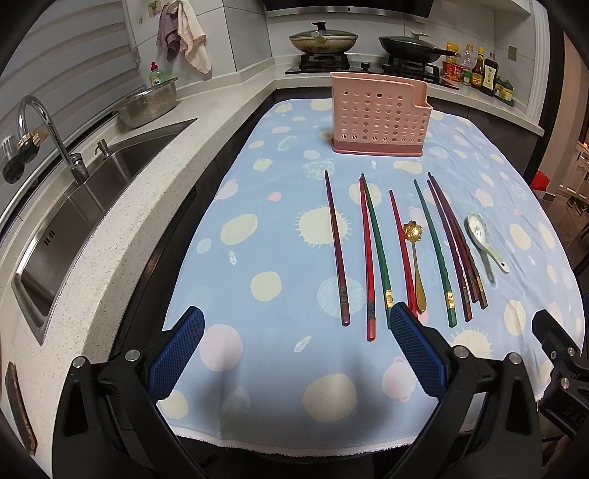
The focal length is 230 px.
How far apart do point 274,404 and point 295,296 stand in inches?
4.34

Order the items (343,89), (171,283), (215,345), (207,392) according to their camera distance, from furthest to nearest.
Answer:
(343,89) > (171,283) > (215,345) > (207,392)

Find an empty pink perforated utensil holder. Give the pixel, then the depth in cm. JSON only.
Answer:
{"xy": [379, 118], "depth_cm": 32.7}

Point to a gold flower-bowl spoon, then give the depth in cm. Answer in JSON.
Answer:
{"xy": [416, 265], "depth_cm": 23.2}

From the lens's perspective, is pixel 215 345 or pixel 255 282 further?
pixel 255 282

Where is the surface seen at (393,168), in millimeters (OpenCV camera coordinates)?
(168, -120, 346)

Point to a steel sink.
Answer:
(85, 206)

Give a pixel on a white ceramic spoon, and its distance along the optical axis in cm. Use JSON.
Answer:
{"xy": [483, 240], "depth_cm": 23.4}

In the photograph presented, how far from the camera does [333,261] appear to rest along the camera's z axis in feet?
0.81

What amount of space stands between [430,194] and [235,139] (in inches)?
16.80

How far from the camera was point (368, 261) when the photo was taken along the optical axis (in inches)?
9.46

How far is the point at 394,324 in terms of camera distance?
102 mm

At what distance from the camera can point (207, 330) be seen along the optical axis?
207 mm

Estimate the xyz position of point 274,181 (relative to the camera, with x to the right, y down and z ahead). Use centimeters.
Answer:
(-3.2, -9.0, 34.3)

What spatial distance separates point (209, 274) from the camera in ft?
0.83

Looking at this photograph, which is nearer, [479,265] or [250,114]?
[479,265]

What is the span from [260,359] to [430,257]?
219 mm

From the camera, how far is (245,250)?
267 mm

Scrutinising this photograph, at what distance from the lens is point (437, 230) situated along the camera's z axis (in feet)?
0.84

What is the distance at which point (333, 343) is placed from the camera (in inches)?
7.49

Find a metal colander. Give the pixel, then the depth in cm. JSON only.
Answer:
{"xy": [147, 105], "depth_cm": 53.3}

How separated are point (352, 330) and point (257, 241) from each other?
150mm
